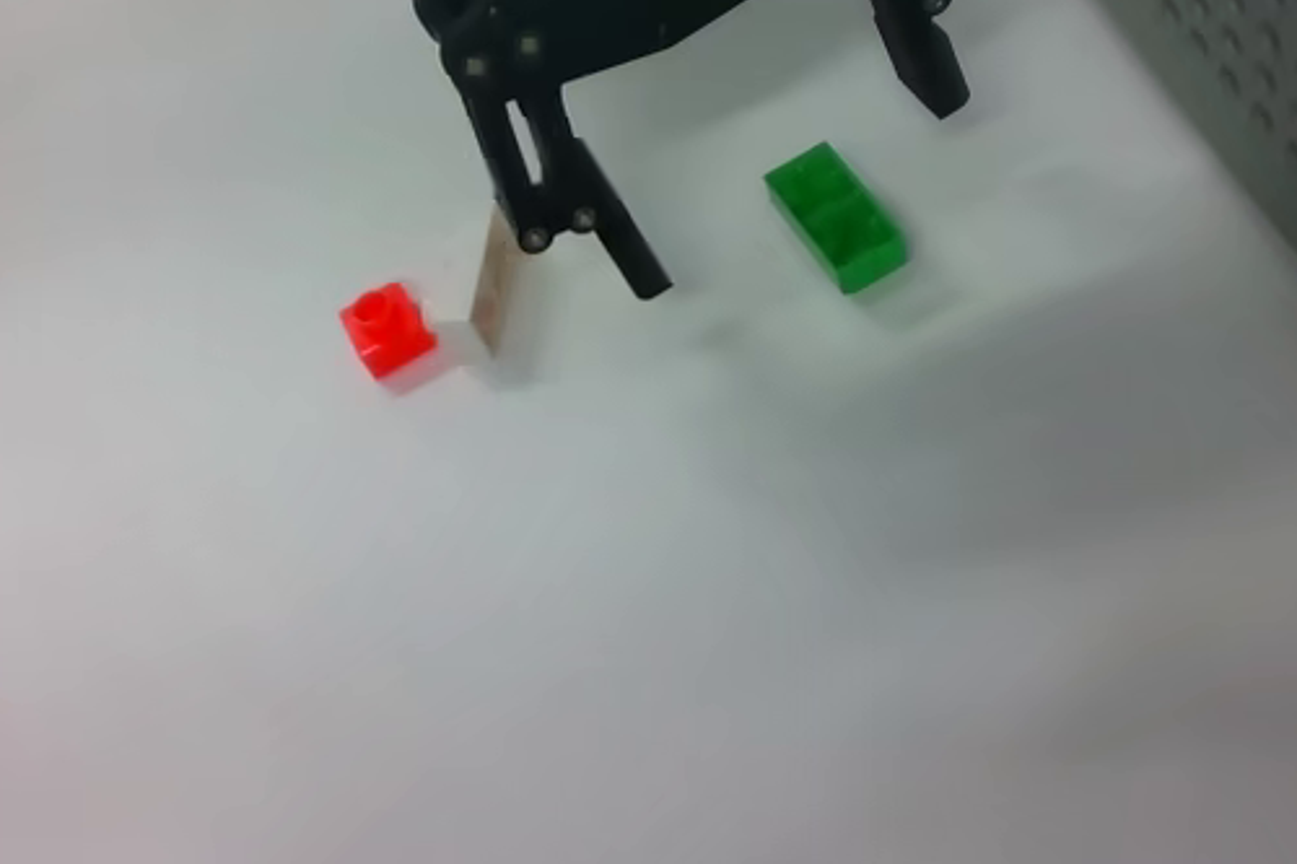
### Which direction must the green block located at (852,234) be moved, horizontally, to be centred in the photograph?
left

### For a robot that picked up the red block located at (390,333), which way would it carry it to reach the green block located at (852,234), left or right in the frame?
right

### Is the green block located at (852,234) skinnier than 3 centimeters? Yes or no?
Yes.

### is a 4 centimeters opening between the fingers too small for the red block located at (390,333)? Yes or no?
No.

